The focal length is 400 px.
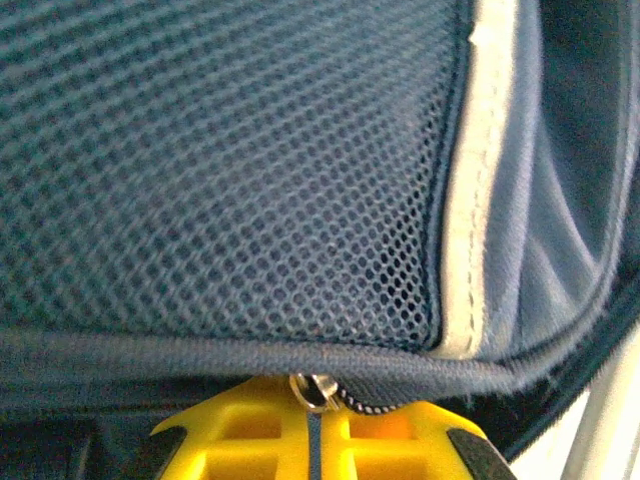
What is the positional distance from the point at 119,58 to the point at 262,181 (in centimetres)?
2.8

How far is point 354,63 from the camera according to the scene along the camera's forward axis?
3.09 inches

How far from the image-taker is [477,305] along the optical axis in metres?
0.074

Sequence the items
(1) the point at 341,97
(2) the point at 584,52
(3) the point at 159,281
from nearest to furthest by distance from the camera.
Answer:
(3) the point at 159,281, (1) the point at 341,97, (2) the point at 584,52

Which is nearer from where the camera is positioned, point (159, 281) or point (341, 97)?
point (159, 281)

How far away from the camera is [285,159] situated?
6.8 cm

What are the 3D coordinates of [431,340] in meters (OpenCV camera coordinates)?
(0.020, 0.018, 0.070)

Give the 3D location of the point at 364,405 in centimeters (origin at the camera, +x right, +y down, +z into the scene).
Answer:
(0.8, 2.9, 6.9)

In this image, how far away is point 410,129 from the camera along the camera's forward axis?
0.081 m

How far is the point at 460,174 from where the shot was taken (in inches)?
3.17

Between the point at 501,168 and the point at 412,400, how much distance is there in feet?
0.165

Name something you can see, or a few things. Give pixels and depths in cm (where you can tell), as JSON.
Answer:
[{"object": "metal slider", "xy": [315, 391], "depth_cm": 6.7}, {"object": "mesh pocket", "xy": [251, 179]}]

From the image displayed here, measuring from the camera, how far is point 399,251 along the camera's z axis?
73 mm

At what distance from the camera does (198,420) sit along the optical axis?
0.214ft

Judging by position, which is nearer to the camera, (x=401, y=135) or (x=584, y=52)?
(x=401, y=135)

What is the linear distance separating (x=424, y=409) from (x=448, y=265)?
1.04 inches

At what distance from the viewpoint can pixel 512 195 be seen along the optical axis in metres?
0.082
